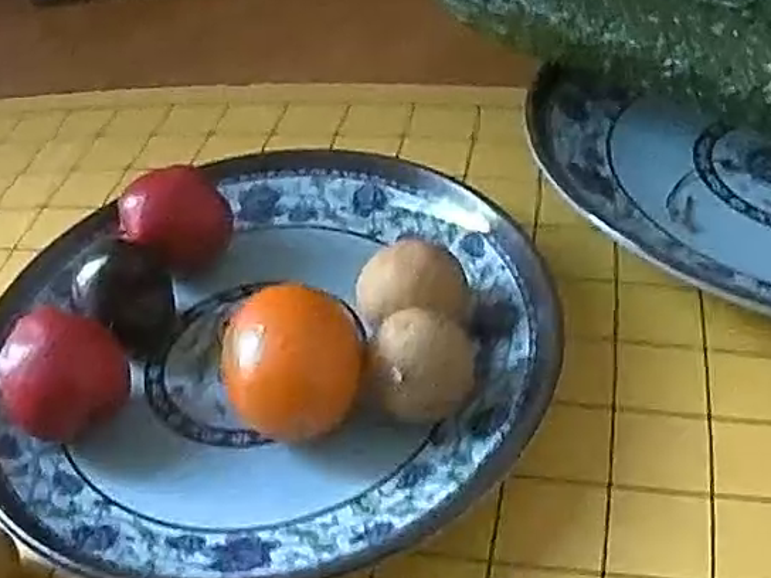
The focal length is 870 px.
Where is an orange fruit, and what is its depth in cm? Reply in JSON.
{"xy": [288, 349], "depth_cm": 18.1}
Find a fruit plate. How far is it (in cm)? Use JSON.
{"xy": [169, 502], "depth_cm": 19.2}
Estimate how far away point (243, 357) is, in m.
0.185
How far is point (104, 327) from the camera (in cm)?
20.0
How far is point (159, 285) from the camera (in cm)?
21.7
